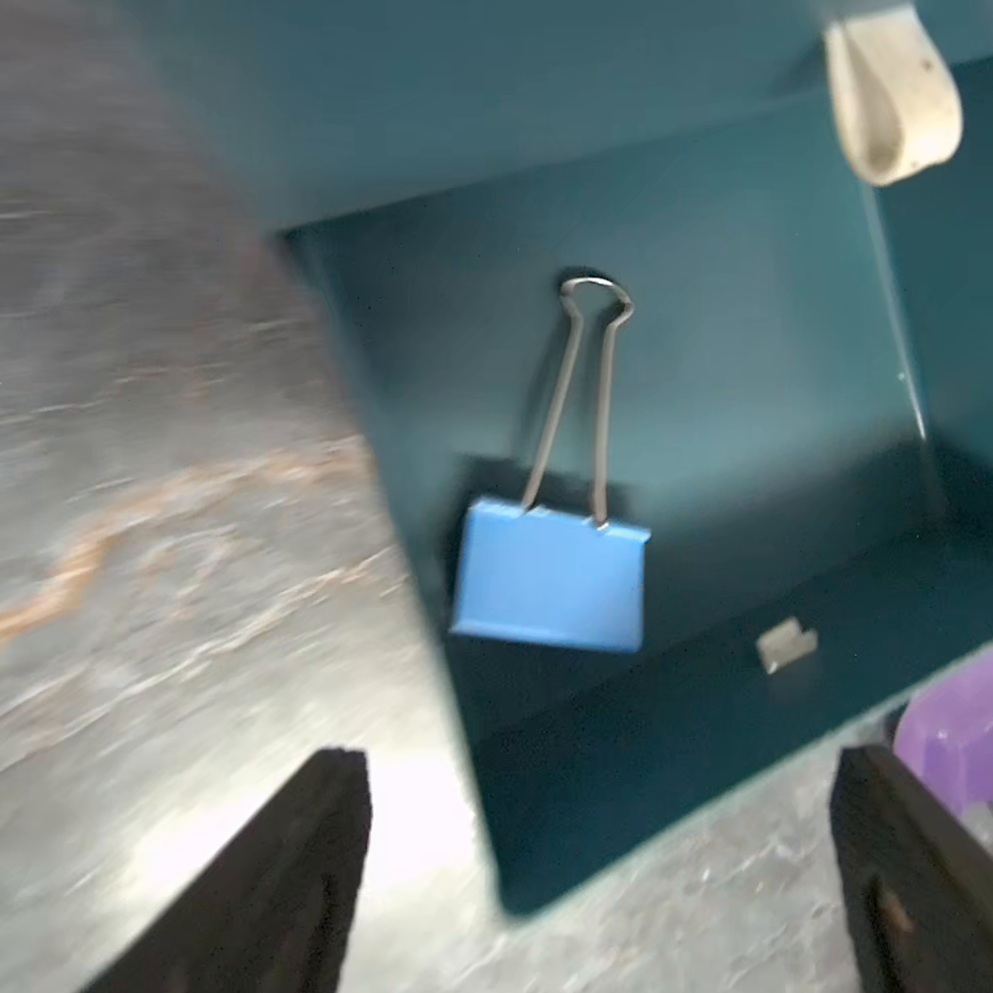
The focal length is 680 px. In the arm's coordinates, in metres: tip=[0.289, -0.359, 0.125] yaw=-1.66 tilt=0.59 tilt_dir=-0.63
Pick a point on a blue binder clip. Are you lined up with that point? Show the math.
Blue binder clip: pixel (551, 568)
Spot straight below the gripper: (481, 618)
Offset right in the image ≈ 0.019 m
Offset up in the image ≈ 0.010 m
Image right, in the arm's axes = (cos(yaw), sin(yaw)) = (cos(-1.66), sin(-1.66)) = (-0.089, -0.996)
Image up, in the arm's axes = (-sin(yaw), cos(yaw)) = (0.996, -0.089)
Move = offset right × image right + offset up × image up = 0.019 × (-0.089, -0.996) + 0.010 × (0.996, -0.089) = (0.008, -0.020) m
New position = tip + move = (0.289, -0.359) + (0.008, -0.020) = (0.297, -0.379) m
Length of the move = √(0.008² + (-0.020)²) = 0.022 m
Lined up (within 0.02 m)? 0.022 ≥ 0.02, so no
